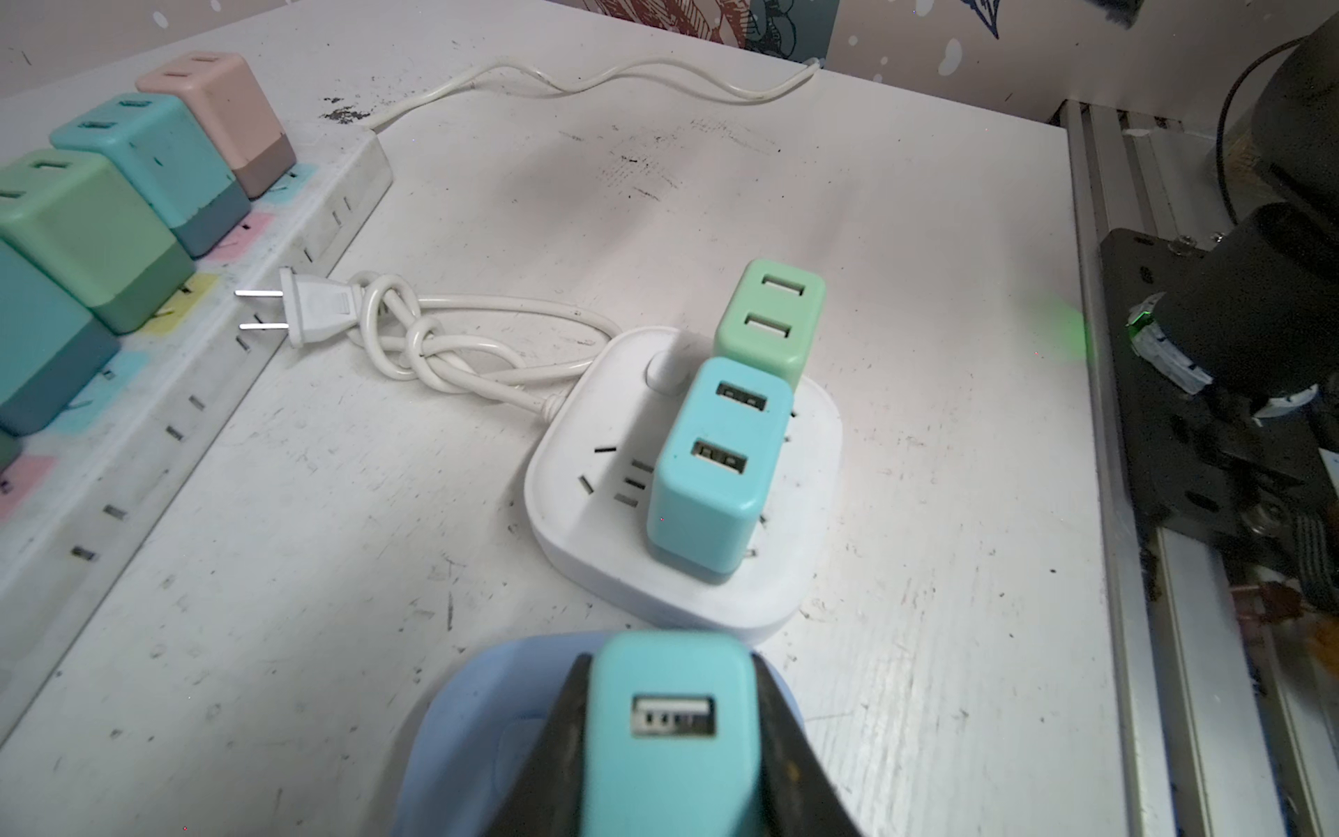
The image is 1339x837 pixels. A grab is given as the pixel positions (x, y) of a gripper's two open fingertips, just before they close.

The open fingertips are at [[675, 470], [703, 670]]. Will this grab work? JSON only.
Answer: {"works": false, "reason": "finger_hits_object"}

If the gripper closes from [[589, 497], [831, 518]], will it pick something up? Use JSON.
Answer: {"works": true}

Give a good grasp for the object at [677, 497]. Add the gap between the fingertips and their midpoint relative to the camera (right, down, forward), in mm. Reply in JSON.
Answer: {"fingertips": [[662, 405], [811, 460]], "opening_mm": 48, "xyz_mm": [21, 7, 146]}

